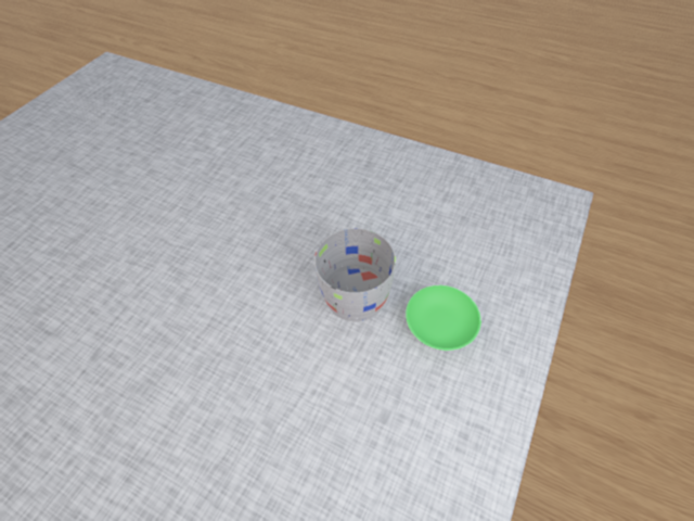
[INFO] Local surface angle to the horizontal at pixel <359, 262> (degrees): 81°
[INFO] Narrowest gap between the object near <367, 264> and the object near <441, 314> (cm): 3.5 centimetres
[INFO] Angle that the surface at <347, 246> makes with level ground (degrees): 86°
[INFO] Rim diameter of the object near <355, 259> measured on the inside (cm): 12.7 centimetres
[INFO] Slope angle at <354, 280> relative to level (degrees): 0°
